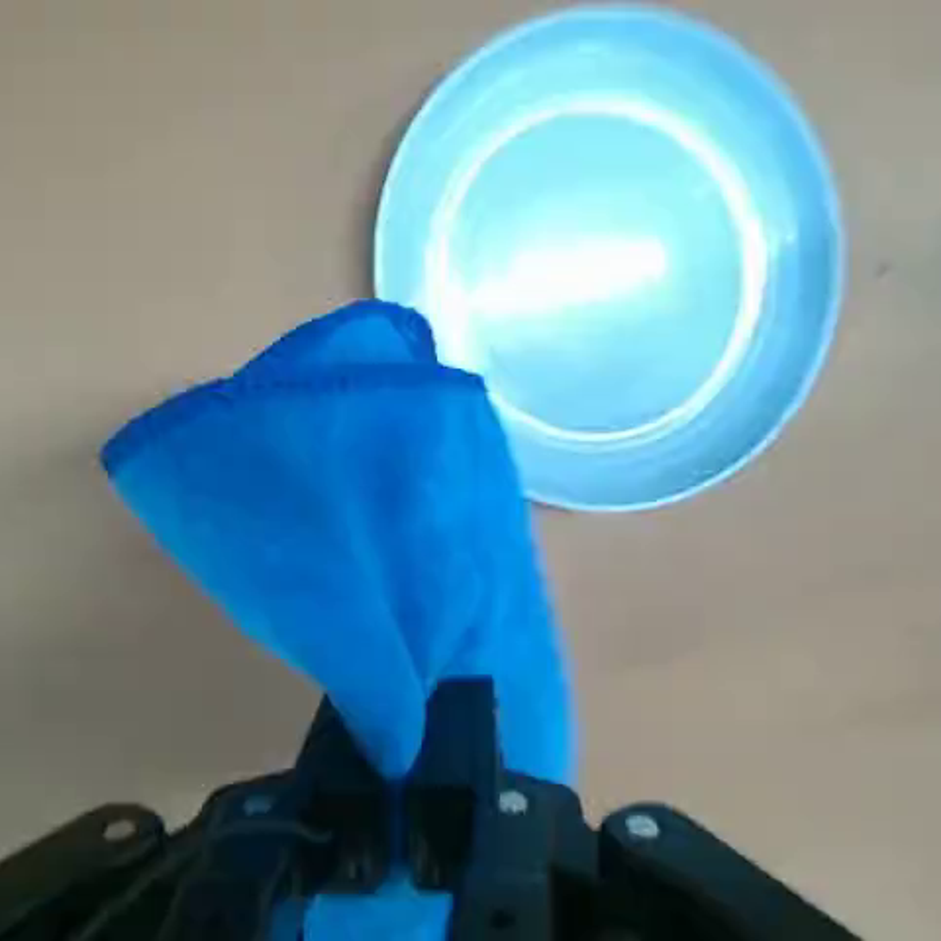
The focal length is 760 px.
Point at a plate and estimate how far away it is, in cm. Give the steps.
Pixel: (610, 273)
Edges: (474, 52), (771, 442)
Apparent span = √((771 − 474)² + (442 − 52)²) = 490 px
Actual span ≈ 19.7 cm
Distance = focal length × actual span / apparent span = 760 × 19.7 / 490 = 30.6 cm
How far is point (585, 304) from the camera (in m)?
0.324
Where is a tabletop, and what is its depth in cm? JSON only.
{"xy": [81, 177], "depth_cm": 28.5}
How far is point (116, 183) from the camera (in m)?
0.288
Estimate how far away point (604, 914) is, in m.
0.089
